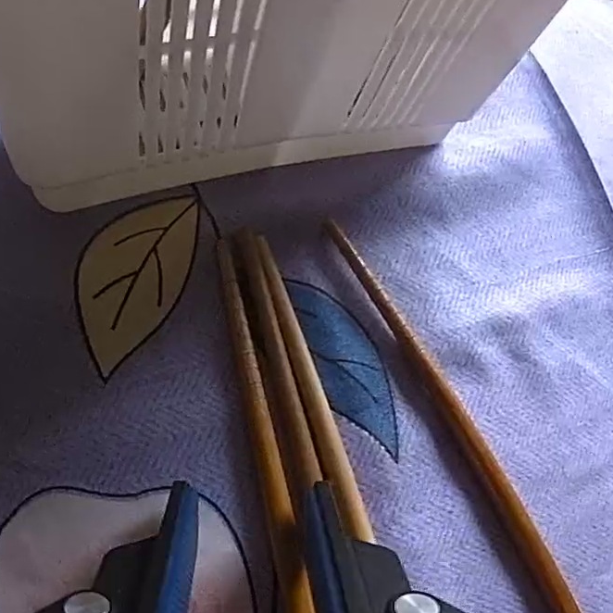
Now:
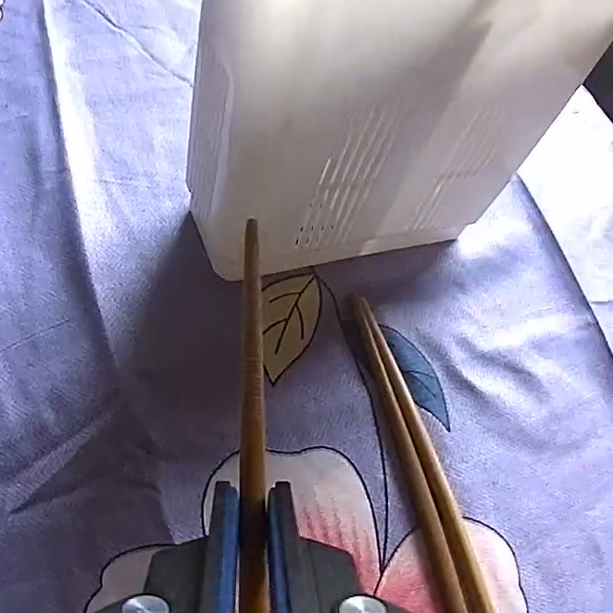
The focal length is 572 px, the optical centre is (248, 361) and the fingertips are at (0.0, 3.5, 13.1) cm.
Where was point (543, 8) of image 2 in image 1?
out of view
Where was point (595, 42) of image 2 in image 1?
out of view
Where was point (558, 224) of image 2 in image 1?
[591, 134]
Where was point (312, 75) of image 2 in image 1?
out of view
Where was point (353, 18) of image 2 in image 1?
out of view
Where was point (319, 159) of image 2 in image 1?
out of view
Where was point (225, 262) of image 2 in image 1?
[40, 181]
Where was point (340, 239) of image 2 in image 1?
[226, 137]
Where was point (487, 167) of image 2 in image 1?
[482, 28]
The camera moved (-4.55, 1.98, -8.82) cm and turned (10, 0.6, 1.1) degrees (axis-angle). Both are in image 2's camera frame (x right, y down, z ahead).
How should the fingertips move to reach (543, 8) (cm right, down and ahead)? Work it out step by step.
Same point in image 1: out of view, so can't triangulate
Estimated depth: about 12.8 cm
Right of the camera: about 8.7 cm
Down from the camera: about -10.4 cm
From the fingertips = (right, down, depth) - fingertips = (8.7, -10.4, 12.8) - (0.0, 3.5, 13.1) = (8.7, -13.9, -0.3) cm
Between the fingers? no
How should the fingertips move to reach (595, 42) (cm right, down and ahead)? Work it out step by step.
Same point in image 1: out of view, so can't triangulate
Estimated depth: about 14.5 cm
Right of the camera: about 11.8 cm
Down from the camera: about -10.9 cm
From the fingertips = (right, down, depth) - fingertips = (11.8, -10.9, 14.5) - (0.0, 3.5, 13.1) = (11.8, -14.4, 1.4) cm
Between the fingers? no
